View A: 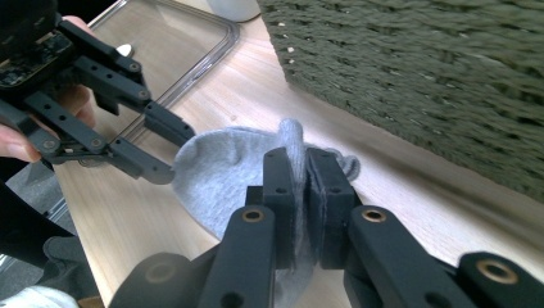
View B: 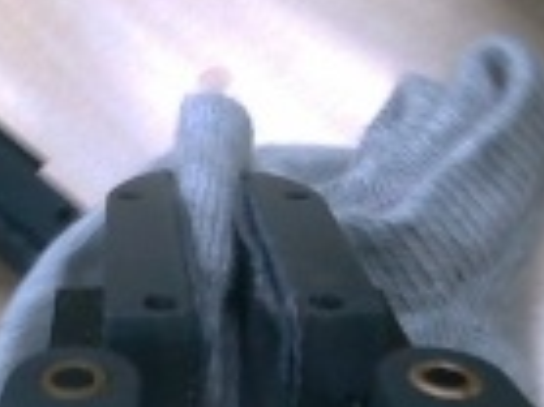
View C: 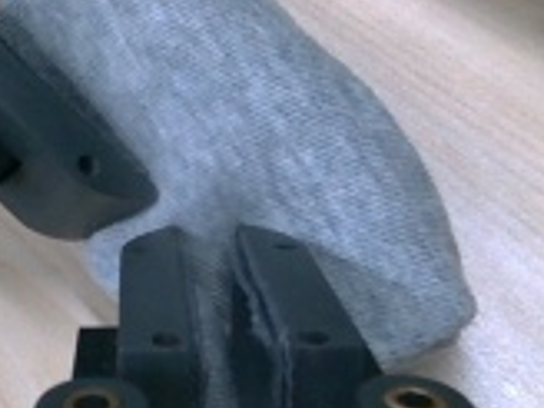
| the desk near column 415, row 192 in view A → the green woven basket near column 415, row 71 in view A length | 2.5 inches. |
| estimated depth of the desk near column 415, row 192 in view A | 5.9 inches. |
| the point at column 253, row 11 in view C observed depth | 3.8 inches. |
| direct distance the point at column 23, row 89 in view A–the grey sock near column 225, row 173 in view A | 4.9 inches. |
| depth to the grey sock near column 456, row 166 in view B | 3.5 inches. |
